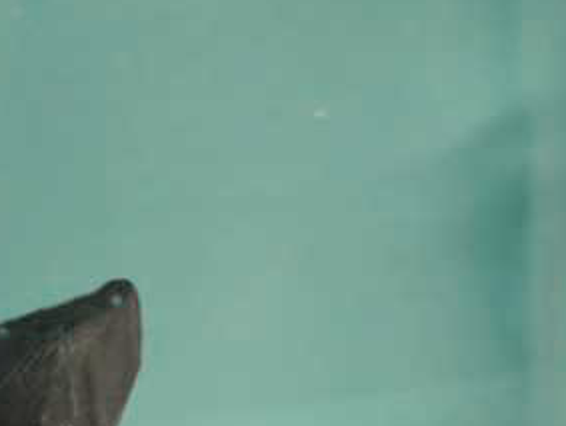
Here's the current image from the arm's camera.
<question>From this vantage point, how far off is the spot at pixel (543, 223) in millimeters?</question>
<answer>372</answer>
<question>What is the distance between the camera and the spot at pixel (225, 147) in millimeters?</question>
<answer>360</answer>
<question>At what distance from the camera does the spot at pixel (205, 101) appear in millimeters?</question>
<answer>355</answer>
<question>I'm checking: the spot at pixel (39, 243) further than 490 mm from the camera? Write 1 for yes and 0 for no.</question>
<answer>0</answer>
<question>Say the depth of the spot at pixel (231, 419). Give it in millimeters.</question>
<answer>391</answer>
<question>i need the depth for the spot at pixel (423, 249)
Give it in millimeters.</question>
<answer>373</answer>
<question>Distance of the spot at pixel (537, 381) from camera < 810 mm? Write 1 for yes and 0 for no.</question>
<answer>1</answer>
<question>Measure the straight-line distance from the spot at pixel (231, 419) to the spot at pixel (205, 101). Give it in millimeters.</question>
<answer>101</answer>
